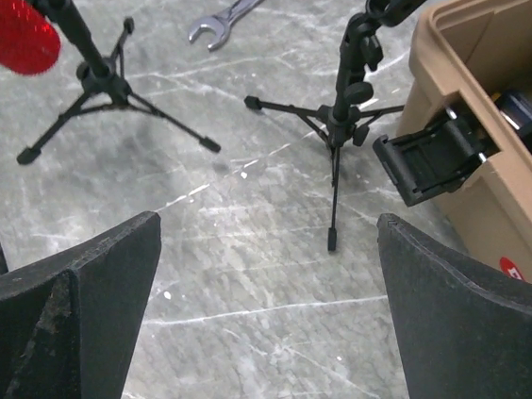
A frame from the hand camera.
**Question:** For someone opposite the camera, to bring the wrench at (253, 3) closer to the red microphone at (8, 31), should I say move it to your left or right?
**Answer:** Right.

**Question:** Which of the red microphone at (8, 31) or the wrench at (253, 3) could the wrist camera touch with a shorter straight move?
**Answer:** The red microphone.

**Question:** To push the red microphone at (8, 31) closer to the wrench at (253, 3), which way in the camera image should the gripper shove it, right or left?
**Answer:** Right.

